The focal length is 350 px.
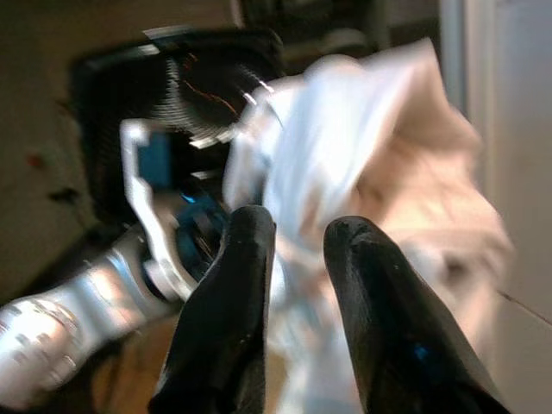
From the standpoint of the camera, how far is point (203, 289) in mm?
67

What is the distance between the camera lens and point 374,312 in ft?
0.214

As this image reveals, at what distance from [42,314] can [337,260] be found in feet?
0.766

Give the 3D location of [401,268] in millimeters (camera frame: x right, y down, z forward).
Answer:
(26, 13, 71)

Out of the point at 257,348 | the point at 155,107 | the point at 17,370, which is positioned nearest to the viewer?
the point at 257,348

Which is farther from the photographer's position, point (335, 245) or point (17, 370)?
point (17, 370)

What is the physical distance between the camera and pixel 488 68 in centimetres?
33.3

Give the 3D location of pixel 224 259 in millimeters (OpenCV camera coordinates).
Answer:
(-11, 12, 73)

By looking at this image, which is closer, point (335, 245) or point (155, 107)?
point (335, 245)

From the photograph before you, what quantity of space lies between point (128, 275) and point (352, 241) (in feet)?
0.644

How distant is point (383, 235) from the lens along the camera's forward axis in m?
0.084

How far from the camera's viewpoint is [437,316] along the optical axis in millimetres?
62

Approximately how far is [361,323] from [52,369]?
0.247 metres

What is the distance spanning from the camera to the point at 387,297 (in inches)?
2.58

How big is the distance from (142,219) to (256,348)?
6.43 inches

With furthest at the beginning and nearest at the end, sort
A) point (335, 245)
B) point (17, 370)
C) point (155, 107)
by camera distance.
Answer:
point (155, 107)
point (17, 370)
point (335, 245)

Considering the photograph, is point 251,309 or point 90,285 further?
point 90,285

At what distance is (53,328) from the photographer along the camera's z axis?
23.1 cm

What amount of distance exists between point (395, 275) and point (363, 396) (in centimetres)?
2.4

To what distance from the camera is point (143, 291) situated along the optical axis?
234mm

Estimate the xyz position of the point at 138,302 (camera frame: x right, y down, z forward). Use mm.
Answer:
(-93, 67, 238)

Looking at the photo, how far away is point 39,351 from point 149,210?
0.123m

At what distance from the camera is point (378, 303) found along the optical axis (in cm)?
6.6
